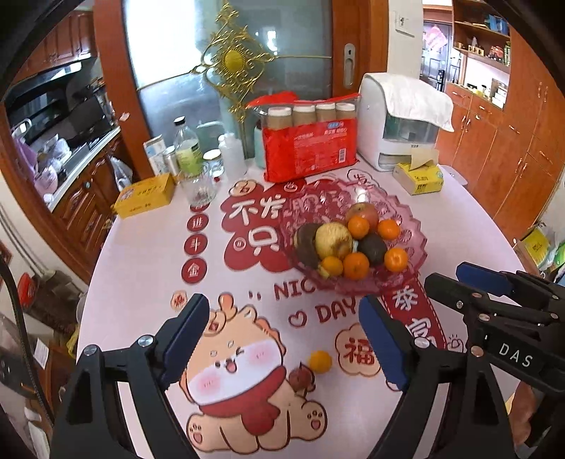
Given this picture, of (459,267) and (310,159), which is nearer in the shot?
(459,267)

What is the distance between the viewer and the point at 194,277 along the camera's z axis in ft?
1.27

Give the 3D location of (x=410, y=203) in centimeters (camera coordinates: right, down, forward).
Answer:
(34.3, -9.6, 49.8)

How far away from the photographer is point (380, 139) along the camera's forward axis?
50.2cm

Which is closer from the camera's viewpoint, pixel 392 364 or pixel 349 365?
pixel 392 364

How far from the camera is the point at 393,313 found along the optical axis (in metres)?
0.32

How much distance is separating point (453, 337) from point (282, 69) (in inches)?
30.60

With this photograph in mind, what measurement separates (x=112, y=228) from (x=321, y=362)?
0.63 meters

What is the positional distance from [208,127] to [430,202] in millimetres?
654

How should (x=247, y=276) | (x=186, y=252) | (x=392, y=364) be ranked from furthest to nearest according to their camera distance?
1. (x=186, y=252)
2. (x=247, y=276)
3. (x=392, y=364)

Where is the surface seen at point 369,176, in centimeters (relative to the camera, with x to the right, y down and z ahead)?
(25.8, -18.3, 57.7)

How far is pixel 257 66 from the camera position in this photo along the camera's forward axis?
474 millimetres

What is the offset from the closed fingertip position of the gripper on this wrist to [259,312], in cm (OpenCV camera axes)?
(-3.5, 8.4, 20.8)

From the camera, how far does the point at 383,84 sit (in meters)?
0.39

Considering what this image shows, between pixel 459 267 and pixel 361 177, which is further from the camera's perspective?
pixel 361 177

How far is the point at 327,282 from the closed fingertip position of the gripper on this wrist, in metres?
0.18

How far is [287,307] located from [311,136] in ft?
1.31

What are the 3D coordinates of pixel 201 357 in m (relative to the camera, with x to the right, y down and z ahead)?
(-0.124, 0.185, 0.288)

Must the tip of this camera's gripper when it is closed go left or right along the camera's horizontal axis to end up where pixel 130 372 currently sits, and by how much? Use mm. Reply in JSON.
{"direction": "left", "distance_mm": 53}

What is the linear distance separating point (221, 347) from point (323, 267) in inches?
8.04

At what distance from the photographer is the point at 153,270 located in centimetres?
40.0

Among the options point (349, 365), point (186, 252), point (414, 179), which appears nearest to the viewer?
point (349, 365)

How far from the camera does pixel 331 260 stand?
33.5 cm

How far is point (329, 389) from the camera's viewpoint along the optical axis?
25.1 centimetres

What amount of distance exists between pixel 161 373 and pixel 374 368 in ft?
1.02

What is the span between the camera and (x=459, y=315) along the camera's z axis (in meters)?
0.29

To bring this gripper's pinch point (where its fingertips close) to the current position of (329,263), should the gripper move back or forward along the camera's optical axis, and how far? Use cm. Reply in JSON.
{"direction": "forward", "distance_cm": 20.2}
